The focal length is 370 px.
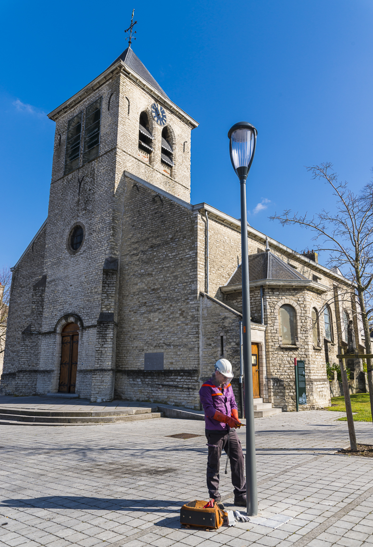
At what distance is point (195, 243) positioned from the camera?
1464 cm

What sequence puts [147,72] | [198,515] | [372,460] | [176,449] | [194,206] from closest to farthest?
[198,515]
[372,460]
[176,449]
[194,206]
[147,72]

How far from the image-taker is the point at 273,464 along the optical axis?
6081 mm

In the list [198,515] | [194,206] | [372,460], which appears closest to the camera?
[198,515]

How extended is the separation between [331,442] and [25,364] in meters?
16.1

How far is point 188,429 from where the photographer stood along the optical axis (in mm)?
10093

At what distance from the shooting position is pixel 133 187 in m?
17.8

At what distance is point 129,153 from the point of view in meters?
18.9

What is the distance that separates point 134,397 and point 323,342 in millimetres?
8407

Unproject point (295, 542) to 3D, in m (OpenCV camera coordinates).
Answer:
(0.96, 2.36, 3.24)

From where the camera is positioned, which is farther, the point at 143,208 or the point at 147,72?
the point at 147,72

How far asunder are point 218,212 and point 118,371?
814 cm

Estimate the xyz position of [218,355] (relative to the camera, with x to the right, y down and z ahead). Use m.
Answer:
(1.13, 2.95, 13.27)

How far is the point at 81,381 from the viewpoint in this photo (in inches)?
653

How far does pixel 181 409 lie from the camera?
1334 centimetres

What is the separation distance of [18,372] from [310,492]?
1783cm

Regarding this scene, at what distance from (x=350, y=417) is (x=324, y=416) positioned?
6.07m

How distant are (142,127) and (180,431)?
16709 mm

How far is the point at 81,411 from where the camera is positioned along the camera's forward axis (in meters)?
11.8

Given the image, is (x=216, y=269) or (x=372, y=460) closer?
(x=372, y=460)

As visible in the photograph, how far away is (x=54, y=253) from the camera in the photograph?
20420mm

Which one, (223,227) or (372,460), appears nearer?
(372,460)

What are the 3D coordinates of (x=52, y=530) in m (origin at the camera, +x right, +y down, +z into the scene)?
(-1.31, 2.52, 3.61)
